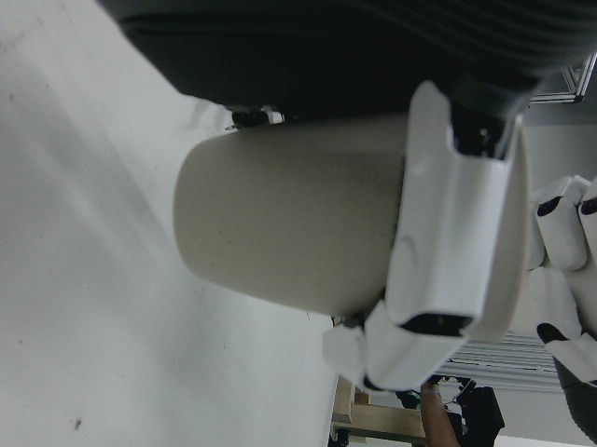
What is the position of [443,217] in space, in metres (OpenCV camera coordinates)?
(0.026, -0.001, 0.079)

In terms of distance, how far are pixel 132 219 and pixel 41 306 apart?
10.1cm

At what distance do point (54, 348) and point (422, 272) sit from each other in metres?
0.269

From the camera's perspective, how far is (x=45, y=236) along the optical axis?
26.3 cm

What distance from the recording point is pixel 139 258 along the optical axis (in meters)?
0.352

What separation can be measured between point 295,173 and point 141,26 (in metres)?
0.048

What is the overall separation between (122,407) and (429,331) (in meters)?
0.323

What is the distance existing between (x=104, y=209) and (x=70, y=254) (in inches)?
1.70

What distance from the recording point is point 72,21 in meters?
0.280

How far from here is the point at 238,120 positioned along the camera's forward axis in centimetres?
14.2

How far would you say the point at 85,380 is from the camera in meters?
0.297

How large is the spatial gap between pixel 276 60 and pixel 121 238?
11.02 inches

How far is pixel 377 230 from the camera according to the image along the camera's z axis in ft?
0.336

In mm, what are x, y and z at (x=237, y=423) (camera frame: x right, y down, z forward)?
(-80, 257, 550)

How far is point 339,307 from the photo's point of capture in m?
0.114

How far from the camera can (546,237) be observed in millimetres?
218

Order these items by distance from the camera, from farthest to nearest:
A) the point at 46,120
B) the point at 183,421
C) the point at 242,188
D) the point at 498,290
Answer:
1. the point at 183,421
2. the point at 46,120
3. the point at 242,188
4. the point at 498,290

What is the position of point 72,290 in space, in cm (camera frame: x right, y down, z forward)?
(-15.0, 4.5, 28.5)

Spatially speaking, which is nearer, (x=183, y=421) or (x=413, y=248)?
(x=413, y=248)

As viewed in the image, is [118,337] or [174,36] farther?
[118,337]

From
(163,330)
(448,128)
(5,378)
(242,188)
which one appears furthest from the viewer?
(163,330)

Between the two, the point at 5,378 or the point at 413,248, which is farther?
the point at 5,378

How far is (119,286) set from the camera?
33.0cm
